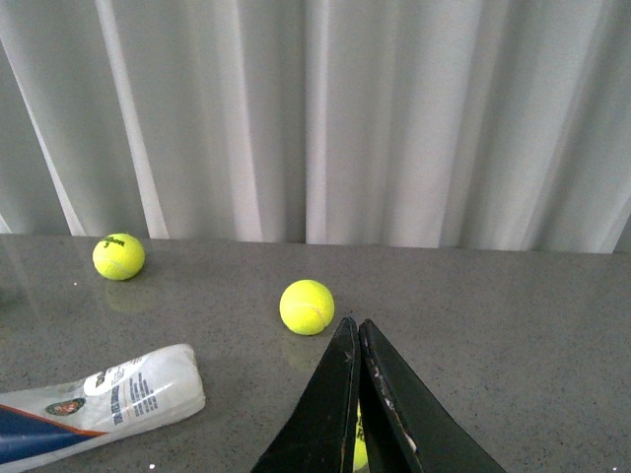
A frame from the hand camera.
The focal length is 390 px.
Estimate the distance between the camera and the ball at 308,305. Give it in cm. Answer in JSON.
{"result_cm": 45.9}
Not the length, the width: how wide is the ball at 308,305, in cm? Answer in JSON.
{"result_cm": 6.5}
